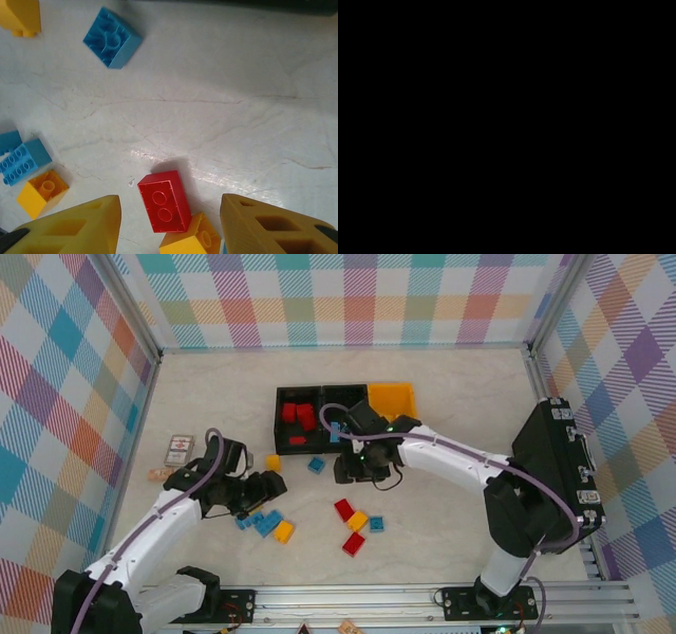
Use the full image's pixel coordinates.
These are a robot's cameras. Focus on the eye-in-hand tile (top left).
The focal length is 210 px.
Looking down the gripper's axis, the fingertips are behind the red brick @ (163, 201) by 61 mm.
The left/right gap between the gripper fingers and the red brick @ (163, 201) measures 4 mm left.
